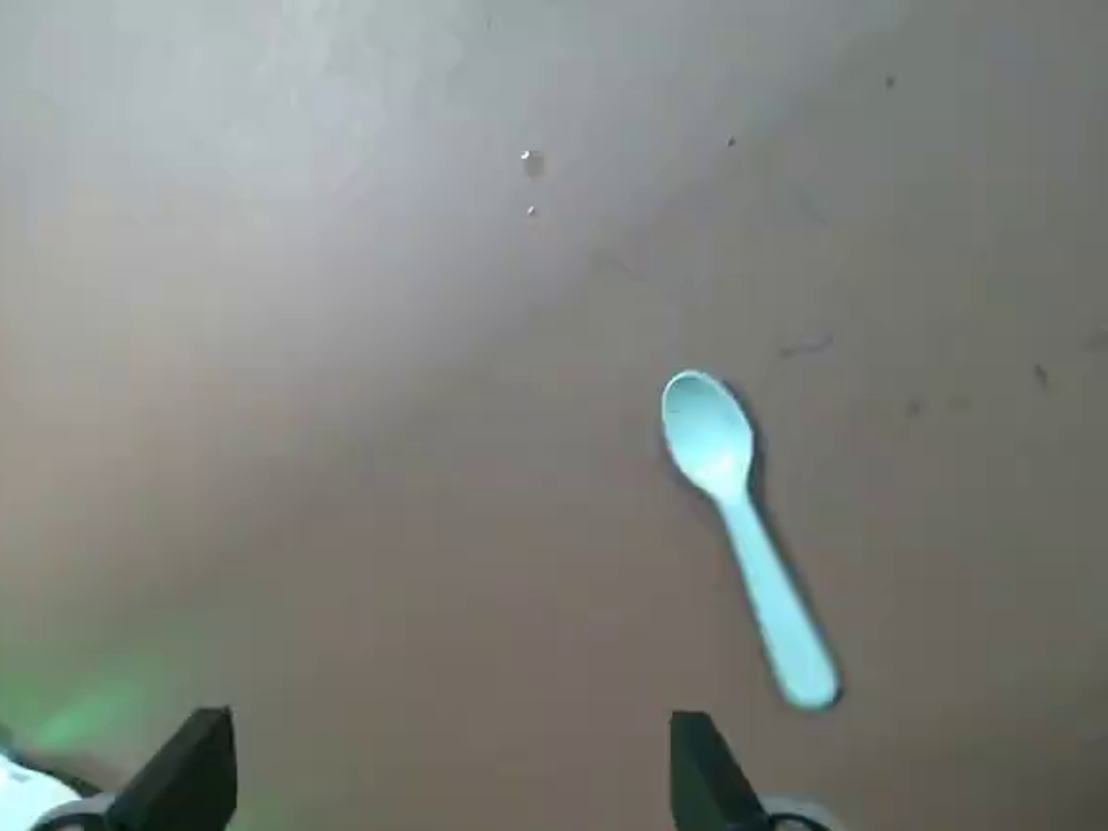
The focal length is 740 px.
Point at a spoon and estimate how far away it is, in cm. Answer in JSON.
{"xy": [707, 428], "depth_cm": 31.1}
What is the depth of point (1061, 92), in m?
0.247
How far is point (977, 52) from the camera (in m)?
0.252
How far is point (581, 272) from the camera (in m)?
0.318
